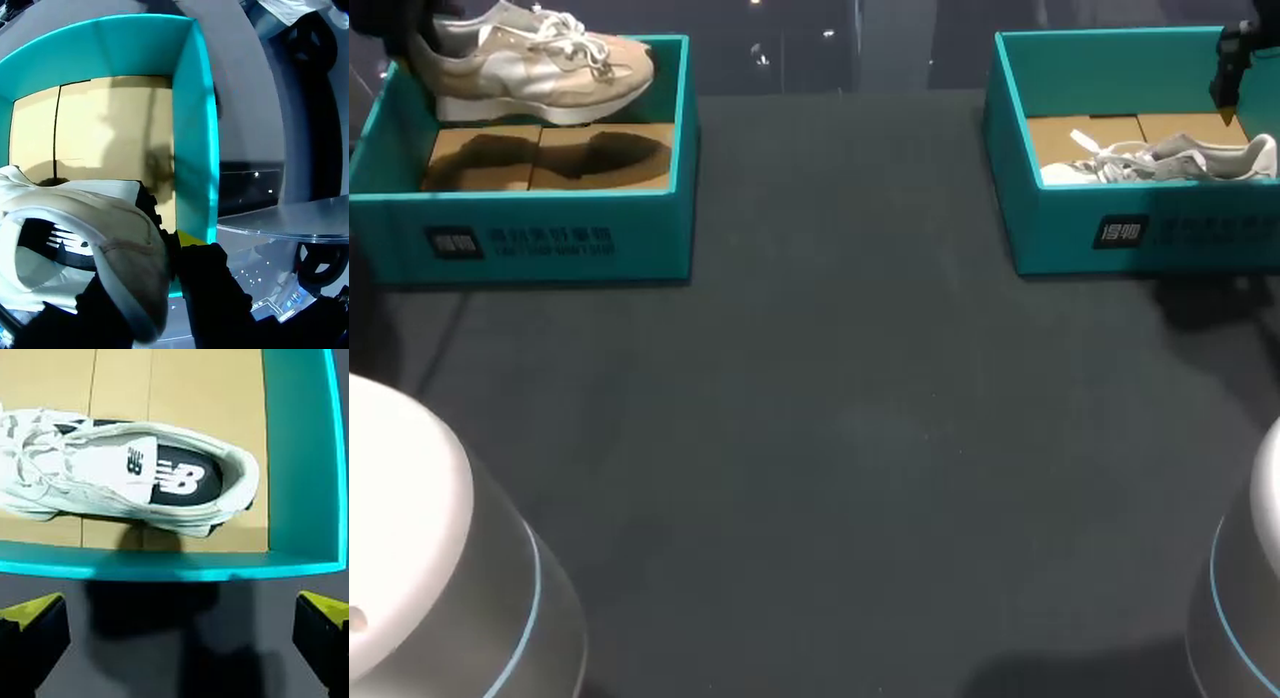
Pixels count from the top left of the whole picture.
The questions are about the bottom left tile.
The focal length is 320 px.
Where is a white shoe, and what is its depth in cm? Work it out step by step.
Position in the image: (101, 468)
Edge pixels: (98, 515), (113, 422)
Apparent size = √((113 - 98)² + (515 - 422)²) = 94 px
Physical size ≈ 7.5 cm
Depth = focal length · physical size / apparent size = 320 · 7.5 / 94 = 25.5 cm
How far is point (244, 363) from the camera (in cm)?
38.1
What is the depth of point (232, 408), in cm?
37.1
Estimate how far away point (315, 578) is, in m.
0.37
